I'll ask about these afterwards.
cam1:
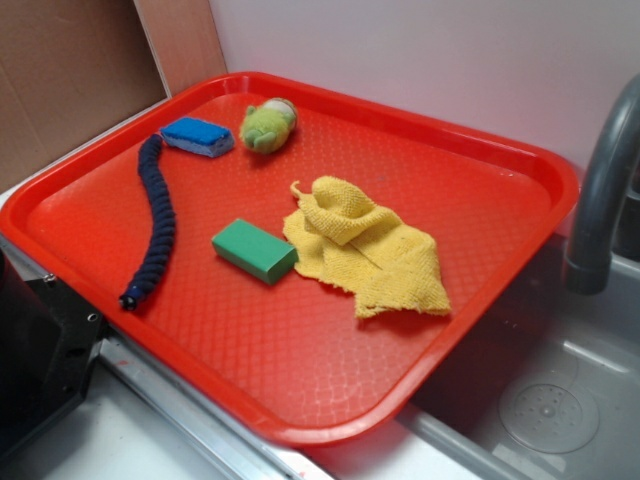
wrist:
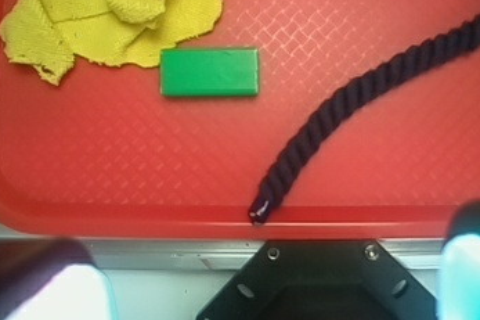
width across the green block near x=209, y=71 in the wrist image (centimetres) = 2.9
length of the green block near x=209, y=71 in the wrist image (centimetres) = 6.2
